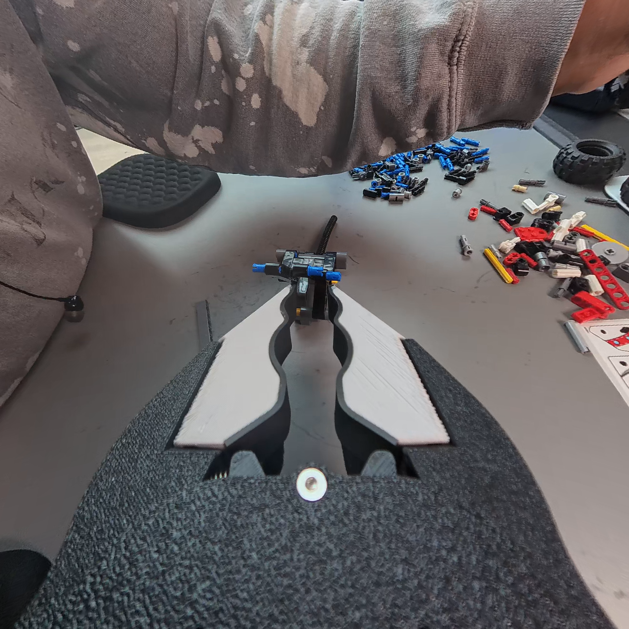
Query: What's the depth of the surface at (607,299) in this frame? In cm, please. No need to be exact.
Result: Around 20cm
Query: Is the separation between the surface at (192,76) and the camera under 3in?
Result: No
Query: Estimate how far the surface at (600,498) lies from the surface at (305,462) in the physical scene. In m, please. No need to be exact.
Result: Around 0.15m
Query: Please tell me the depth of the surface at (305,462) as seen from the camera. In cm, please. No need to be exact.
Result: Around 16cm
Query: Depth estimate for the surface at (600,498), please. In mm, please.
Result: Around 135mm
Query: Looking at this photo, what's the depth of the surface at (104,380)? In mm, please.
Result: Around 202mm
